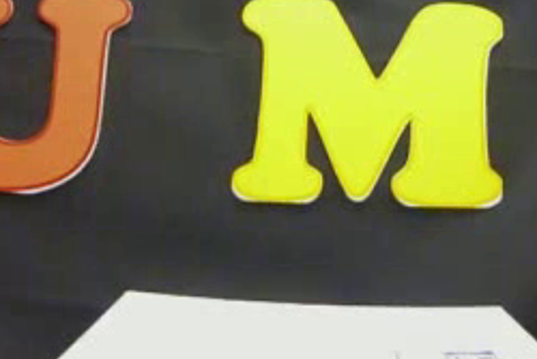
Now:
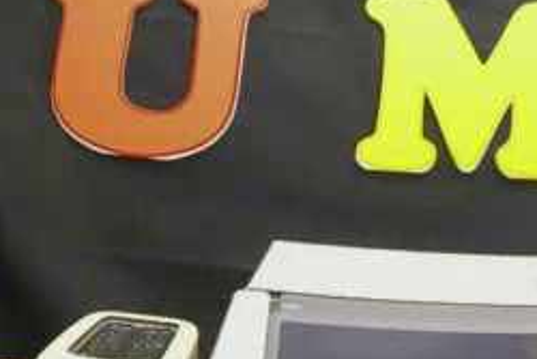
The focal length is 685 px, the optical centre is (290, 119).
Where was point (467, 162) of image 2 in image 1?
[358, 190]
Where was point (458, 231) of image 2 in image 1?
[348, 266]
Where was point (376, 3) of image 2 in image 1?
[255, 11]
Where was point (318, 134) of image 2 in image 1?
[190, 161]
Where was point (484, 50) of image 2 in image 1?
[378, 61]
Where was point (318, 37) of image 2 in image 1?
[190, 53]
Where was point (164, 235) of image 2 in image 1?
[29, 273]
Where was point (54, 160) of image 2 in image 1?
out of view
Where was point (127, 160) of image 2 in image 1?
out of view
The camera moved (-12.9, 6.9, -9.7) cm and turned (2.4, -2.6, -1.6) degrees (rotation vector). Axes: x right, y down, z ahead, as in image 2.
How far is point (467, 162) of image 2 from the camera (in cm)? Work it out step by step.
In image 1: (358, 190)
Lens distortion: too large to triangulate
Depth ≈ 94.7 cm
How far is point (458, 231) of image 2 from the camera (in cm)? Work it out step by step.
In image 1: (348, 266)
Lens distortion: too large to triangulate
Depth ≈ 94.2 cm
